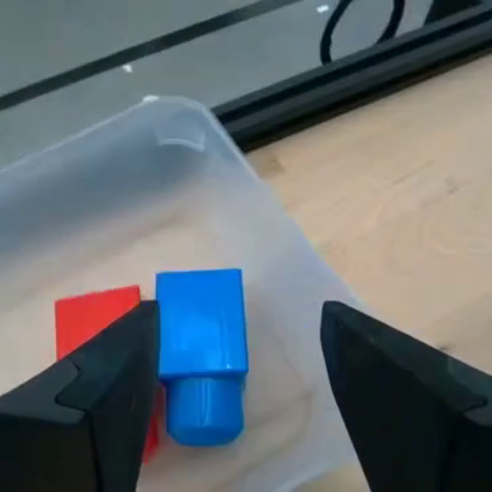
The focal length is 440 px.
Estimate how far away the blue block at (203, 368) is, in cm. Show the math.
Actual size ~ 5.9 cm
Opposite edges: (200, 271), (206, 446)
Size in the image = sqrt((206 - 200)**2 + (446 - 271)**2) = 175 px
Depth = focal length * actual size / size in the image = 440 * 5.9 / 175 = 14.8 cm
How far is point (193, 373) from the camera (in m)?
0.144
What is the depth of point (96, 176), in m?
0.170
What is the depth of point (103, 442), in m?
0.066
